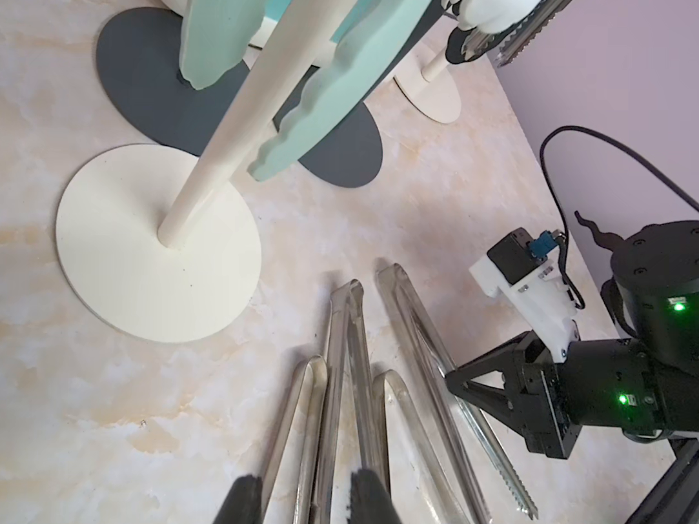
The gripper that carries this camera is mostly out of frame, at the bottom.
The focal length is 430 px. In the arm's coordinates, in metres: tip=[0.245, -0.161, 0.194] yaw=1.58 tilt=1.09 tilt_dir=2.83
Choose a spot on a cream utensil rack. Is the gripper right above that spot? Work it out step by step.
Cream utensil rack: pixel (161, 244)
Where the gripper would land: (125, 511)
Error right in the image ≈ -0.008 m (measured parallel to the ground, though from here the point appears right of the landing spot)
Error up in the image ≈ 0.149 m
Image right, in the arm's axes = (cos(yaw), sin(yaw)) = (cos(1.58), sin(1.58)) = (-0.009, 1.000)
Image up, in the arm's axes = (-sin(yaw), cos(yaw)) = (-1.000, -0.009)
Move = error right × image right + error up × image up = -0.008 × (-0.009, 1.000) + 0.149 × (-1.000, -0.009) = (-0.149, -0.009) m
New position = tip + move = (0.245, -0.161) + (-0.149, -0.009) = (0.096, -0.170) m
Length of the move = √((-0.149)² + (-0.009)²) = 0.149 m
Lined up (within 0.02 m)? 0.149 ≥ 0.02, so no
